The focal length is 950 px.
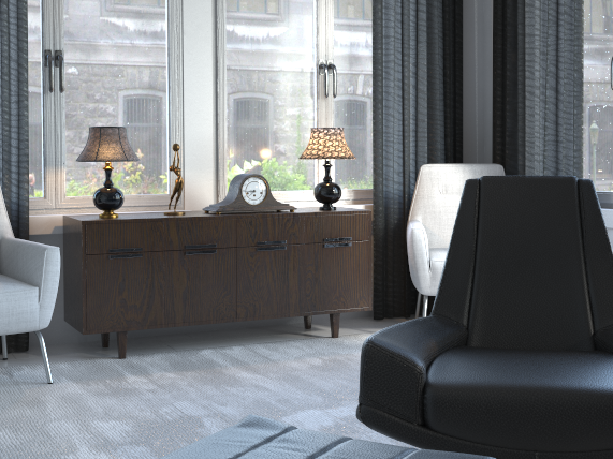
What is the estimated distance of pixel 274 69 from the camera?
4849 millimetres

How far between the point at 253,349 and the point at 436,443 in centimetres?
214

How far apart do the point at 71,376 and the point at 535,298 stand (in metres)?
1.93

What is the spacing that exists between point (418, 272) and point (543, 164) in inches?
34.2

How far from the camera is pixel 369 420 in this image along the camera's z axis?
228 cm

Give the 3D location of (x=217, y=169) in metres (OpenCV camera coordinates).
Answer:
(-0.45, -0.30, 4.74)

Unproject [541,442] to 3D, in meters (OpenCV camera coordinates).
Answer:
(0.53, 0.48, 2.20)

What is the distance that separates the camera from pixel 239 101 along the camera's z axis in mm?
4780

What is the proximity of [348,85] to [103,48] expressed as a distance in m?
1.33

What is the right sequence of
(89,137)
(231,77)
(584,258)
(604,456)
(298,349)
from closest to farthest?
(604,456) < (584,258) < (89,137) < (298,349) < (231,77)

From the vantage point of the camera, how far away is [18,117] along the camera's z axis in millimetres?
4151

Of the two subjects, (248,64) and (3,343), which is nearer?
(3,343)

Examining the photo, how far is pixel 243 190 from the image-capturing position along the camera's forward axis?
437 centimetres

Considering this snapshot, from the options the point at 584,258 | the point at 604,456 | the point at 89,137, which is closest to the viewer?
the point at 604,456

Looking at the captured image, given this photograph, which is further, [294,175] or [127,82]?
[294,175]

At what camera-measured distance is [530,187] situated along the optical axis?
2.84 m

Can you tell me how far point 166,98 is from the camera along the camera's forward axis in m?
4.60

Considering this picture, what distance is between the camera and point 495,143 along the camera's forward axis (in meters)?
5.12

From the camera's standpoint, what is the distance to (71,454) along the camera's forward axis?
282 cm

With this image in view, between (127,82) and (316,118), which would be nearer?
(127,82)

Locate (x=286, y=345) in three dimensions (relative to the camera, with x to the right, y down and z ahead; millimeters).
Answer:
(-95, 531, 4397)

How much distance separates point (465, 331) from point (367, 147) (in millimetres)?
2512

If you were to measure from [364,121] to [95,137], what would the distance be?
163 cm
